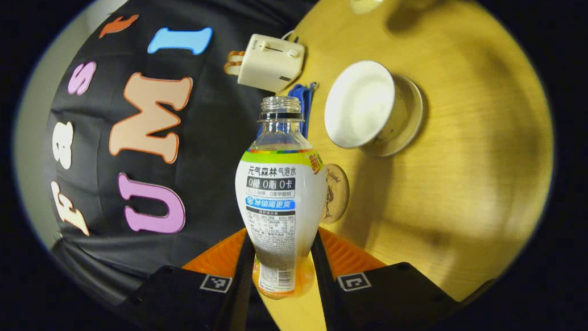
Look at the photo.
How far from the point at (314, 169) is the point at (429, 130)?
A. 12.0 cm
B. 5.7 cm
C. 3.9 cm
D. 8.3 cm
A.
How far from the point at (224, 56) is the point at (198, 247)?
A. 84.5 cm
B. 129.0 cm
A.
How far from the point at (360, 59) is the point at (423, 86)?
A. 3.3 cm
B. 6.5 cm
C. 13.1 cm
C.
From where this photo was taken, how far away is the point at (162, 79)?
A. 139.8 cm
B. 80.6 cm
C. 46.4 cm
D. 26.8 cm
C.
